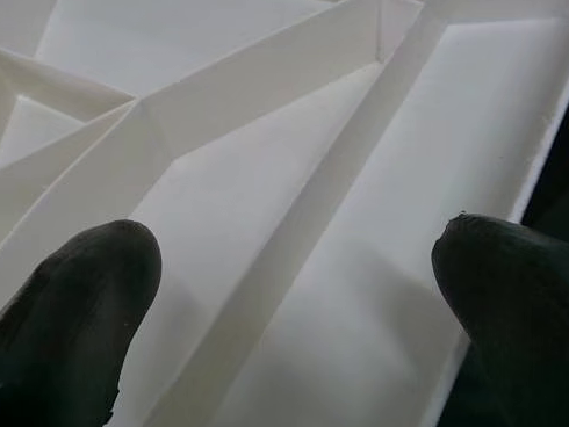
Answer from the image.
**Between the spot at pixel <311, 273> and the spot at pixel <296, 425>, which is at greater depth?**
The spot at pixel <311, 273>.

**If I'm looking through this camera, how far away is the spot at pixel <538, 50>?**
18.2 cm.

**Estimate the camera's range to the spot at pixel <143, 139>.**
17.3 cm.

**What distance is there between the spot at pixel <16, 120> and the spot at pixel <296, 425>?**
17.9 cm.

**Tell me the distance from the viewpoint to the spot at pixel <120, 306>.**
7.9 cm.

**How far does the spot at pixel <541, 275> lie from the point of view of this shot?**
7.2 cm.

